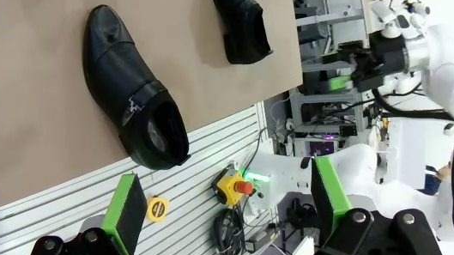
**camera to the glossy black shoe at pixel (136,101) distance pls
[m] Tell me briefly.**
The camera is separated from the glossy black shoe at pixel (136,101) by 0.429 m.

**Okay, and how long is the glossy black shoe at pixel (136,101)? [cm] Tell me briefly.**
The longest side of the glossy black shoe at pixel (136,101) is approximately 25.4 cm.

